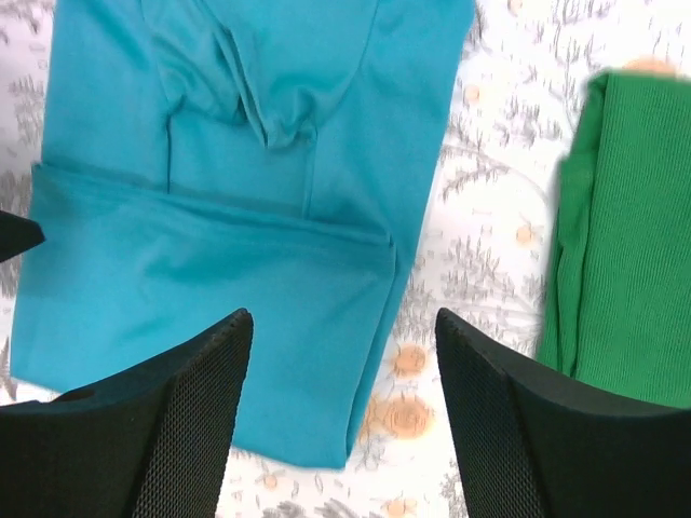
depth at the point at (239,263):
10.5 in
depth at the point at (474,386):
4.1 in
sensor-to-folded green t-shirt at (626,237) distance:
8.9 in
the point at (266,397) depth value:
11.0 in
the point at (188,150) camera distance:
10.7 in
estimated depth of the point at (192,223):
10.4 in
